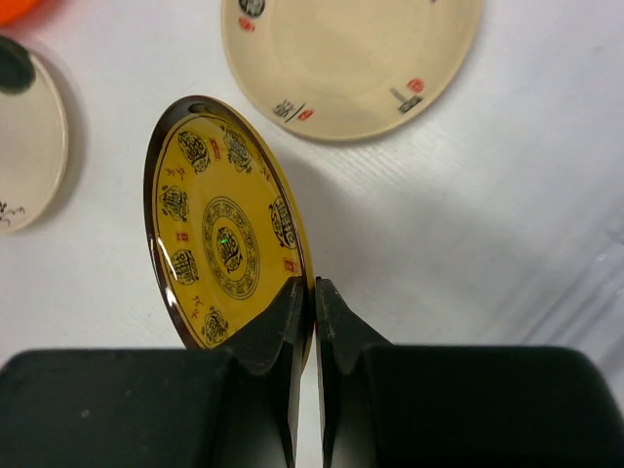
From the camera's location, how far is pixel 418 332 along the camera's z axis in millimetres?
244

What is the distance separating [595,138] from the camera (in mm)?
210

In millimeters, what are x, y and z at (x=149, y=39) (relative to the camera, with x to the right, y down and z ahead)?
(-111, -134, 265)

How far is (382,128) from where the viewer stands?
231 millimetres

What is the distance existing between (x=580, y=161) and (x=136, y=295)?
1.005 ft

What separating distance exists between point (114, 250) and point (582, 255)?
0.31 m

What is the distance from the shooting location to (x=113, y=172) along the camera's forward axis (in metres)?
0.28

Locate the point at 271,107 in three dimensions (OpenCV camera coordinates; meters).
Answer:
(-0.024, -0.080, 0.246)

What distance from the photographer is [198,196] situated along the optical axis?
0.691 feet

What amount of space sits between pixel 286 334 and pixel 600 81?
0.23 m

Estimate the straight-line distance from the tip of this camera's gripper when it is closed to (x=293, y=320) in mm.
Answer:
46

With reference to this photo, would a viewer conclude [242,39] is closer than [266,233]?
No

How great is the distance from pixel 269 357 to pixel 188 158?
15.6 centimetres

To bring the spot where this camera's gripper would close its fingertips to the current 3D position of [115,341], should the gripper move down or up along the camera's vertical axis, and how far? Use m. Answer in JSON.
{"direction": "down", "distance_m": 0.065}

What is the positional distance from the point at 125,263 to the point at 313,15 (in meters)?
0.22

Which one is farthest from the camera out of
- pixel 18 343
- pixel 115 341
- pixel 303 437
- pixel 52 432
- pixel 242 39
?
pixel 18 343

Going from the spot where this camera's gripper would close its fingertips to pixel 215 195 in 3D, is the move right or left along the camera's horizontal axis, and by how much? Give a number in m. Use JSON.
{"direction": "left", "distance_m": 0.048}

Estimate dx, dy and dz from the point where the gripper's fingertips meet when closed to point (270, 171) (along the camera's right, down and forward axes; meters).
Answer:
(-0.015, -0.045, 0.006)

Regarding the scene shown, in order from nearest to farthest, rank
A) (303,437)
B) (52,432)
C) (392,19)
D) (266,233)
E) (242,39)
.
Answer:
(52,432) < (266,233) < (392,19) < (242,39) < (303,437)

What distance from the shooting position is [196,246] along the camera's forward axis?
0.733ft

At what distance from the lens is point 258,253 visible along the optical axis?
187 mm

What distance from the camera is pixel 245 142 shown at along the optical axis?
17.0 centimetres

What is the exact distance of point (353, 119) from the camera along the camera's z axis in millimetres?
238

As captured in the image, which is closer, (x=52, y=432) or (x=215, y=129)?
(x=52, y=432)

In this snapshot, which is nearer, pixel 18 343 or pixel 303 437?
pixel 303 437

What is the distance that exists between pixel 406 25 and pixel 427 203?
0.348 ft

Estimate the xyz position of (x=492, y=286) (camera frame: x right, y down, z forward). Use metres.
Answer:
(0.111, 0.032, 0.230)
